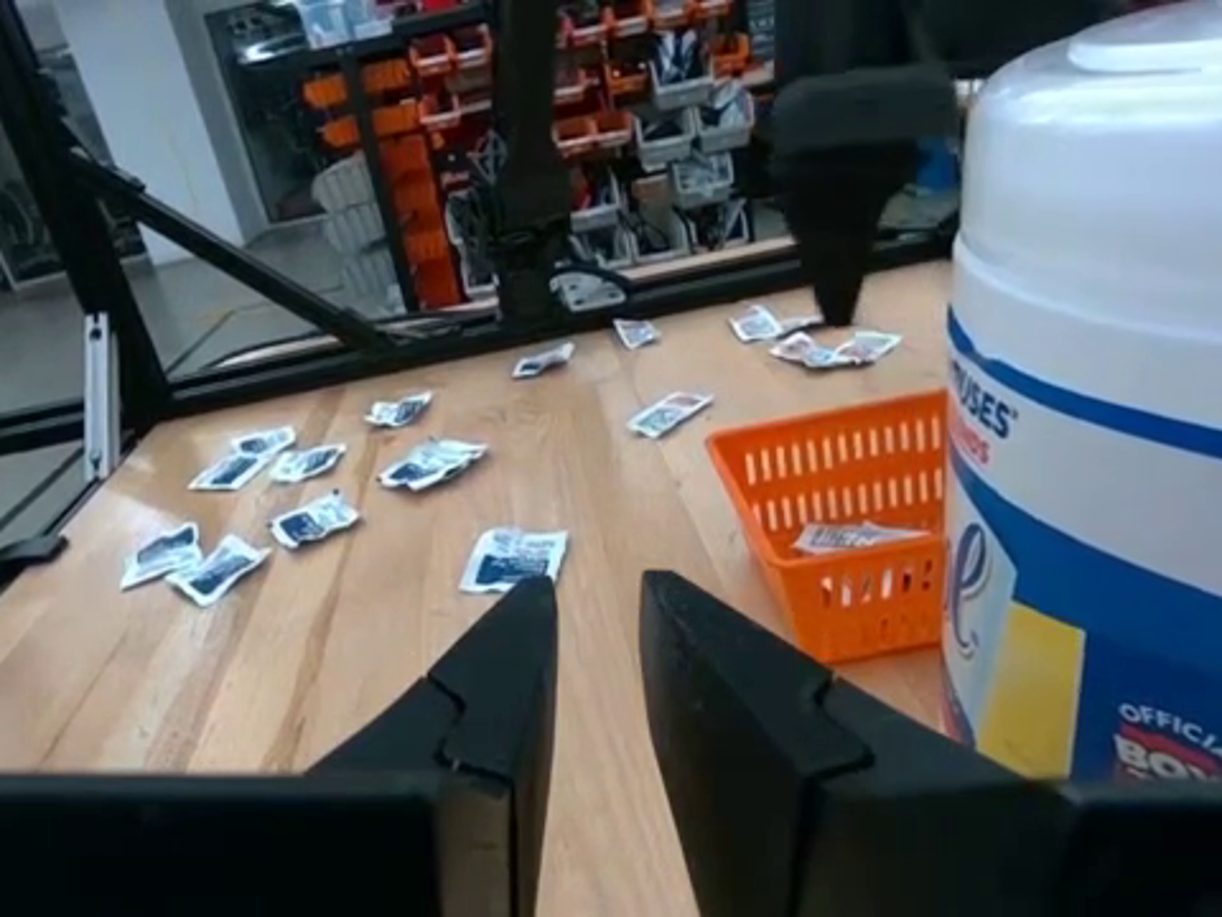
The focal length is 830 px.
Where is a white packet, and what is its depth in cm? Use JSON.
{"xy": [518, 556], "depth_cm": 42.1}
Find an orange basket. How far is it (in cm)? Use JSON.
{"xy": [841, 467], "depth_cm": 37.5}
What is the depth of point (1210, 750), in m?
0.100
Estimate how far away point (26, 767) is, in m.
0.356
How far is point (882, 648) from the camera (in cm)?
30.2
